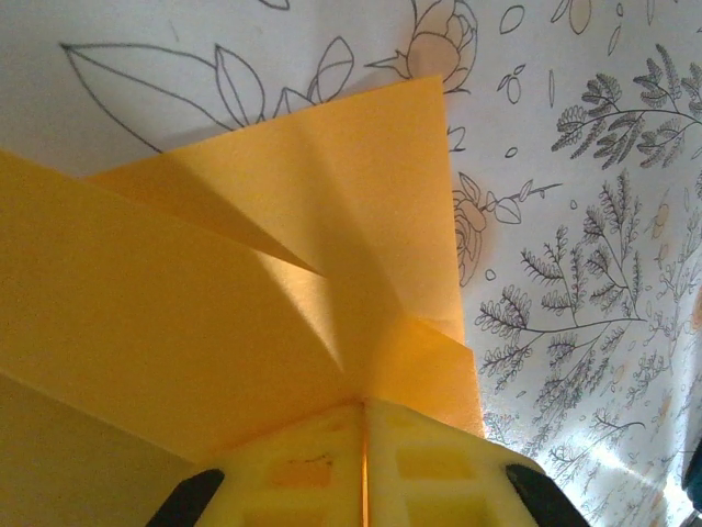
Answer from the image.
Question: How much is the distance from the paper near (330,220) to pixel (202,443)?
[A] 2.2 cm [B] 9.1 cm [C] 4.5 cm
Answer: [C]

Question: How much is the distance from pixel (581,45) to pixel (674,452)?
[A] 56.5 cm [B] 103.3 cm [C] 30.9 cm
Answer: [C]

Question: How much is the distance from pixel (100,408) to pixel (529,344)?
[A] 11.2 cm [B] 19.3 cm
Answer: [A]

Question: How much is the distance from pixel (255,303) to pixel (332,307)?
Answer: 1.5 cm

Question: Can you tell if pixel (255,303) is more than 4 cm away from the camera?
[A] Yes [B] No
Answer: [A]

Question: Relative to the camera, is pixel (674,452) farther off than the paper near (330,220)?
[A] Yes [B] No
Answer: [A]

